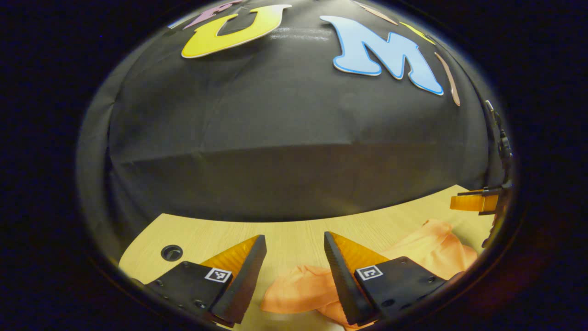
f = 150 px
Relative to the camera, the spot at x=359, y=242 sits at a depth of 0.251 m.
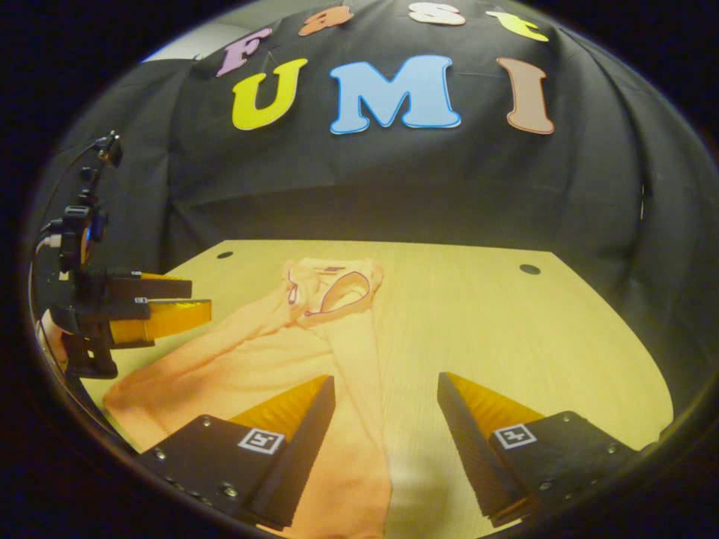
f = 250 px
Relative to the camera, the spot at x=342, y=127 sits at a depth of 0.549 m.
